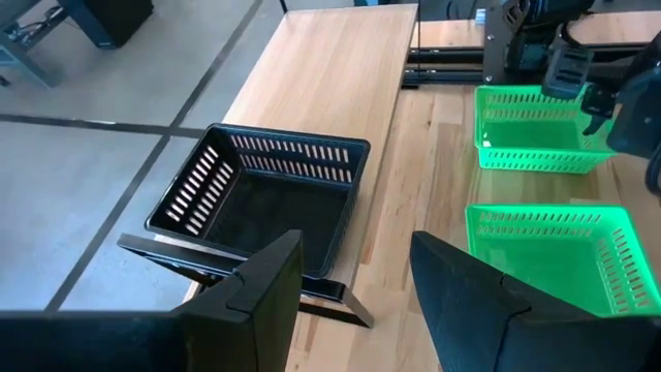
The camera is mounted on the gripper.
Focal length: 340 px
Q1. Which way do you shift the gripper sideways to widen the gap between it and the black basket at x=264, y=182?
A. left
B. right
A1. B

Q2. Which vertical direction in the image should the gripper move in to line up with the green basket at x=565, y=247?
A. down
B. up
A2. A

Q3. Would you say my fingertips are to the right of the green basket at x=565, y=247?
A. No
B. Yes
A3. A

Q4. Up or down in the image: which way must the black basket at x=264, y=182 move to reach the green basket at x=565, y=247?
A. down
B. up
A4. A

